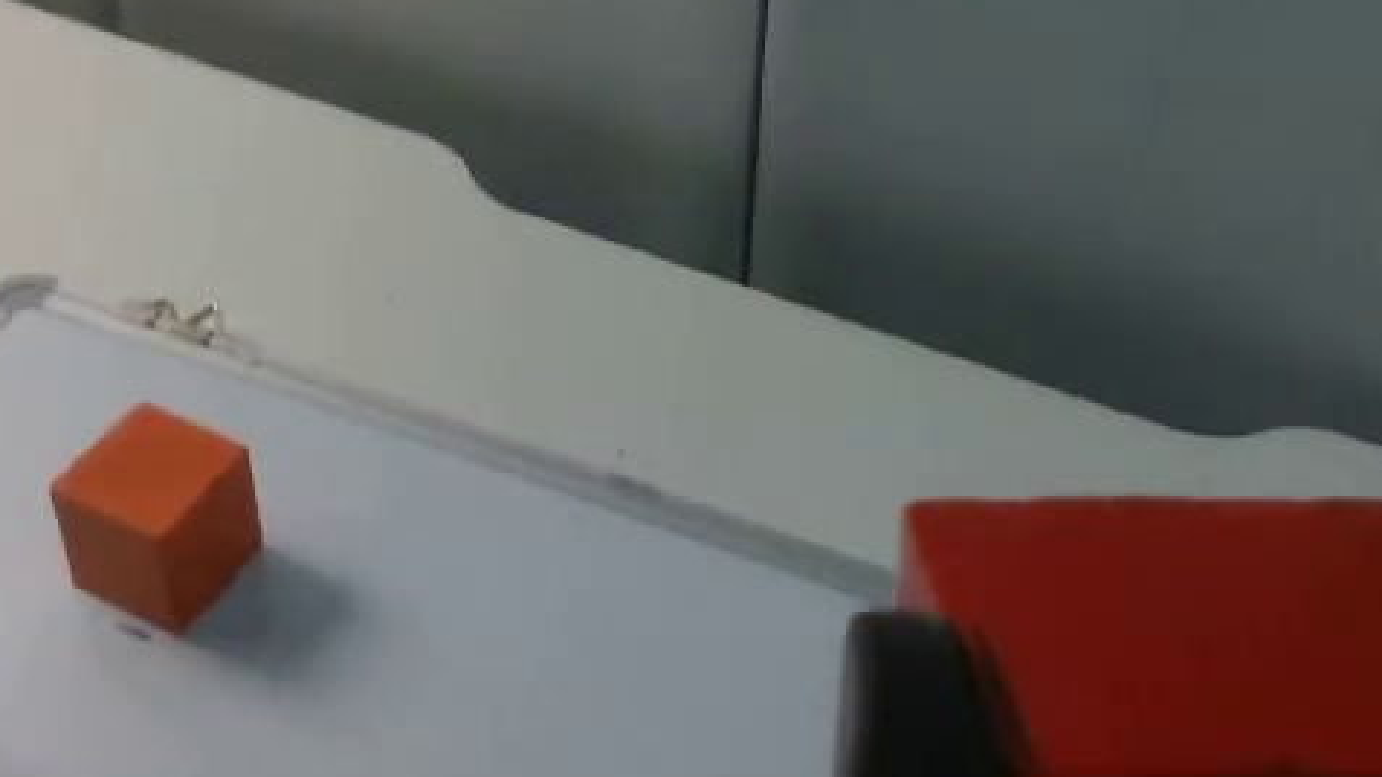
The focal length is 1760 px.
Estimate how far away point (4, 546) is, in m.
0.66
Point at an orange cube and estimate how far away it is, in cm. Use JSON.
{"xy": [155, 508], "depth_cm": 60.1}
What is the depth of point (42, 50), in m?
0.91
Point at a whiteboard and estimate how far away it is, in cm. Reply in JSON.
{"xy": [502, 665], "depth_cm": 62.1}
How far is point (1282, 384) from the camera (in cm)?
77.2
